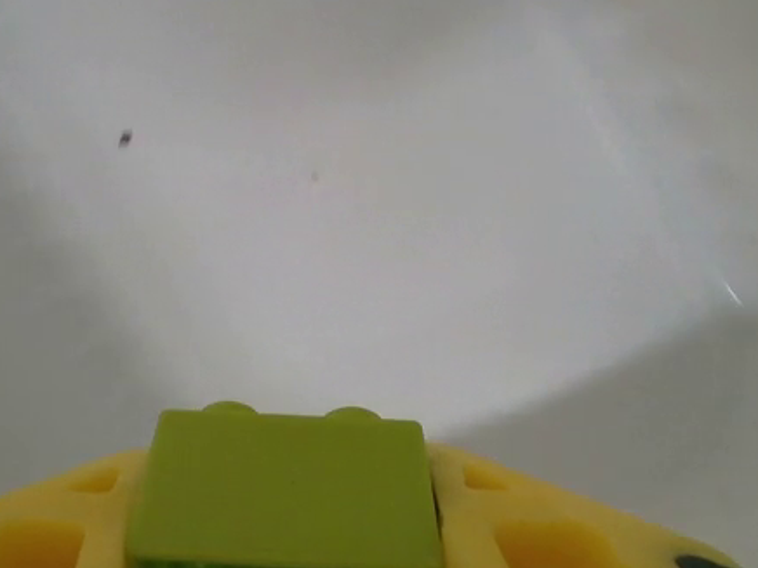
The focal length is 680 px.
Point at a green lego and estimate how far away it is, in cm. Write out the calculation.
Pixel: (285, 530)
Endpoints: (129, 525), (437, 525)
Size in pixels = 437 - 129 = 308 px
True size ~ 3.0 cm
Depth = focal length * true size / size in pixels = 680 * 3.0 / 308 = 6.6 cm
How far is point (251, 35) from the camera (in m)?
0.155
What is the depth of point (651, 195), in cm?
14.3
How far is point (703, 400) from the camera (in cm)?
14.8
